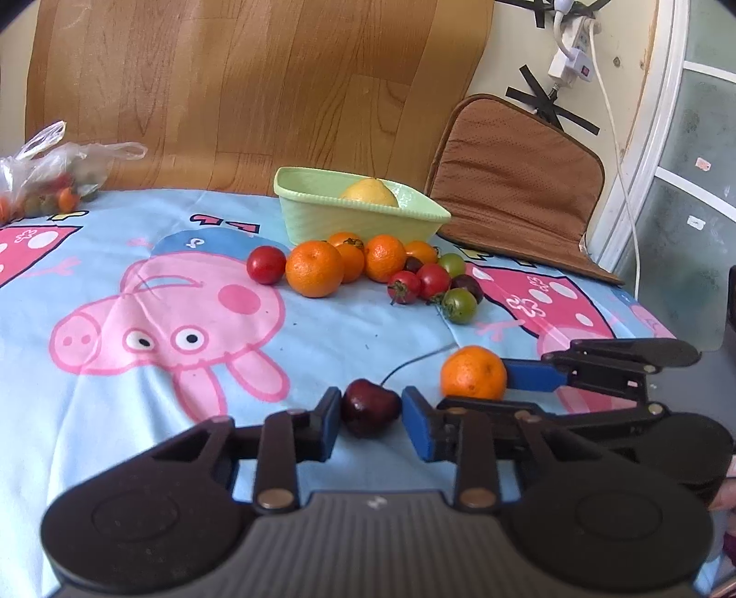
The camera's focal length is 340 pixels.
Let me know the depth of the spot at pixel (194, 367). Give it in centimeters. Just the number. 16.2
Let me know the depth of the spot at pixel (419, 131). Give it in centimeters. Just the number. 47.1
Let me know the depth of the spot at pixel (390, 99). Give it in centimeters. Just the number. 42.9
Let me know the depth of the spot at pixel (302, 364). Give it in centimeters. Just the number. 18.6
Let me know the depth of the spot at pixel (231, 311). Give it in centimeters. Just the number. 20.7
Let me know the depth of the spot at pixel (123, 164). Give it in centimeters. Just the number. 36.0
